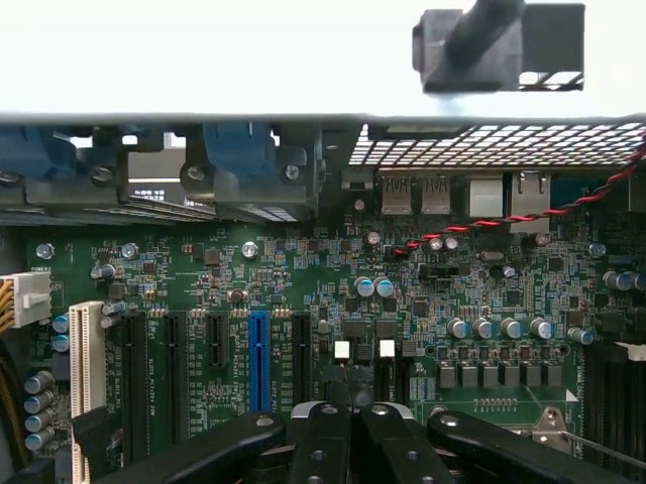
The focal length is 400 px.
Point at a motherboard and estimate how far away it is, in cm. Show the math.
Location: (229, 320)
Edge pixels: (34, 349), (610, 322)
Apparent size = √((610 - 34)² + (349 - 322)²) = 577 px
True size ≈ 28.2 cm
Distance = focal length · true size / apparent size = 400 · 28.2 / 577 = 19.5 cm
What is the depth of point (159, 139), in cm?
8.3
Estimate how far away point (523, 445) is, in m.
0.085
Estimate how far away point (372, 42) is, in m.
0.043
